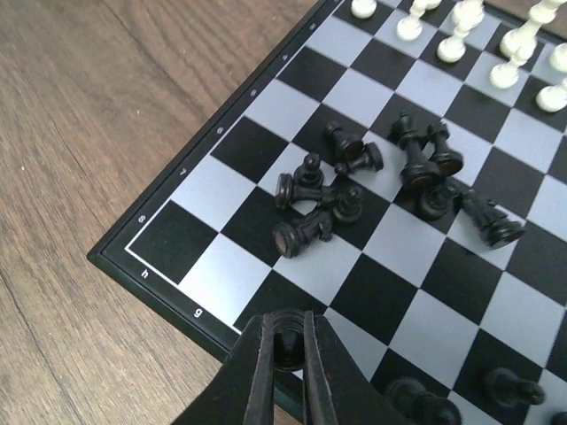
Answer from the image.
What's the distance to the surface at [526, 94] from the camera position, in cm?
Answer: Around 20.7 cm.
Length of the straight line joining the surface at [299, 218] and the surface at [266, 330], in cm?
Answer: Around 8.9 cm.
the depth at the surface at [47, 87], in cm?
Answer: Around 21.7 cm.
